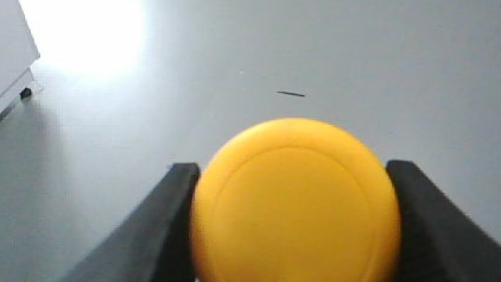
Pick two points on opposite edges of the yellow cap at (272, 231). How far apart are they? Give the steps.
Actual size ≈ 3.5 cm
Endpoints: (191, 231), (399, 231)
Size in the image = 399 - 191 = 208 px
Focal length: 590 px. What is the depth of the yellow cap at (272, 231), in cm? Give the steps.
Distance from the camera = focal length × actual size / size in the image = 590 × 3.5 / 208 = 9.9 cm
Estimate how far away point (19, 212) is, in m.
1.477
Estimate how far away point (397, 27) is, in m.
2.031
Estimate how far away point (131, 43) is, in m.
2.062
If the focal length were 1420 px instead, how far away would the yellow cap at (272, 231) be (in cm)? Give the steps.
Distance from the camera = focal length × actual size / size in the image = 1420 × 3.5 / 208 = 23.9 cm
